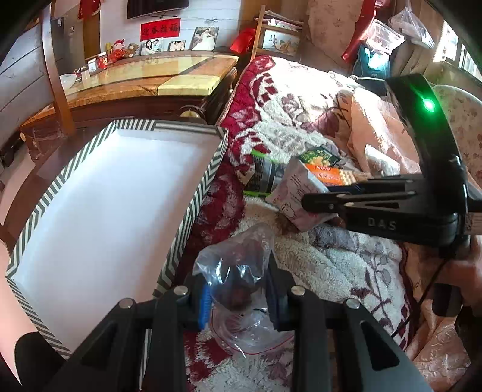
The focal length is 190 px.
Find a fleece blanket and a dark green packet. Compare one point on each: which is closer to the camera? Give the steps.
Fleece blanket: at (285, 108), depth ≈ 41.3 cm
Dark green packet: at (267, 177), depth ≈ 22.9 cm
Depths: 22.9 < 41.3
Closer: dark green packet
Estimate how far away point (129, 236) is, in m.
0.173
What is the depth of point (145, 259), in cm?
16.2
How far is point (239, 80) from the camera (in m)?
0.429
